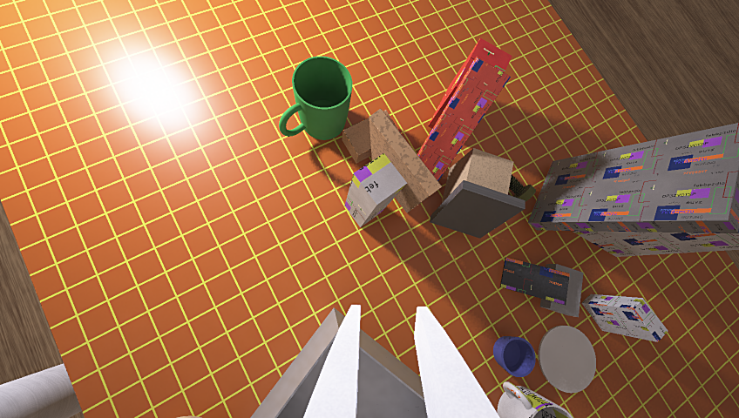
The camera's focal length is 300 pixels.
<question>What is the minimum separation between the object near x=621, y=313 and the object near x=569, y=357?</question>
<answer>3 cm</answer>
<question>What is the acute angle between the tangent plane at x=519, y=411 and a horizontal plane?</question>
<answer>89°</answer>
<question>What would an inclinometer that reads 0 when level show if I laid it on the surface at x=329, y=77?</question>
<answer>89°</answer>
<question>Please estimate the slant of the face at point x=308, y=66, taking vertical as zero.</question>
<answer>1°</answer>
